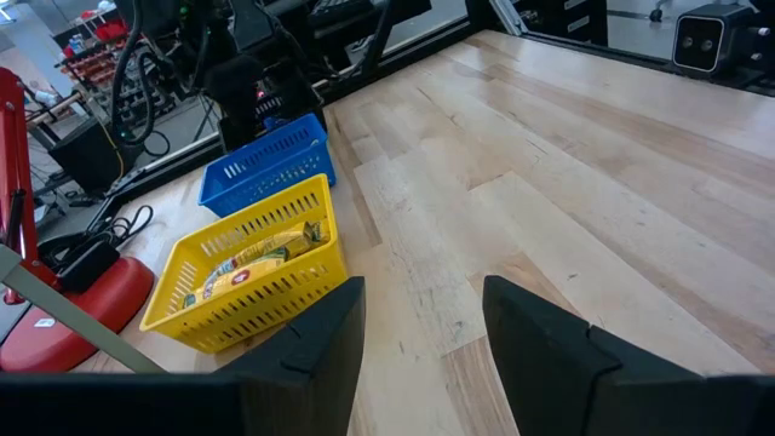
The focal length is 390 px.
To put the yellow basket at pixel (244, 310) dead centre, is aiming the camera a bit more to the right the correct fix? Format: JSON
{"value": "no"}

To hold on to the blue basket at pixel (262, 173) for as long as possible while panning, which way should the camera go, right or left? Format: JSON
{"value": "left"}

